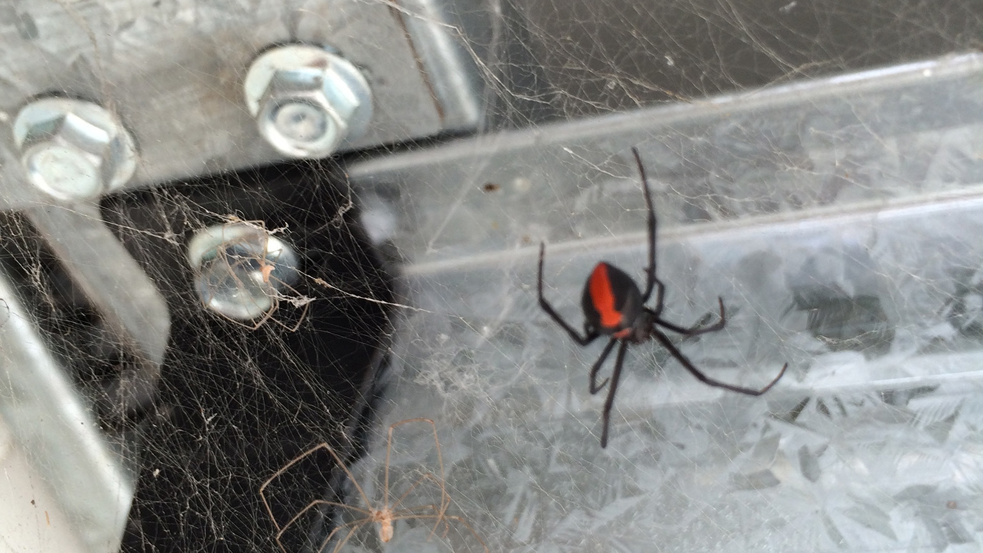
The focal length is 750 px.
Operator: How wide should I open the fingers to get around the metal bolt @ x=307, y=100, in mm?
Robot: approximately 16 mm
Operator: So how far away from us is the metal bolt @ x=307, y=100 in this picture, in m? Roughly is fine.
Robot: approximately 0.09 m
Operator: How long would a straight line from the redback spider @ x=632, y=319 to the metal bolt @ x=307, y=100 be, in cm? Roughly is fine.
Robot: approximately 5 cm
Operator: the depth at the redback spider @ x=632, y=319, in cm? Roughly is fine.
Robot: approximately 10 cm
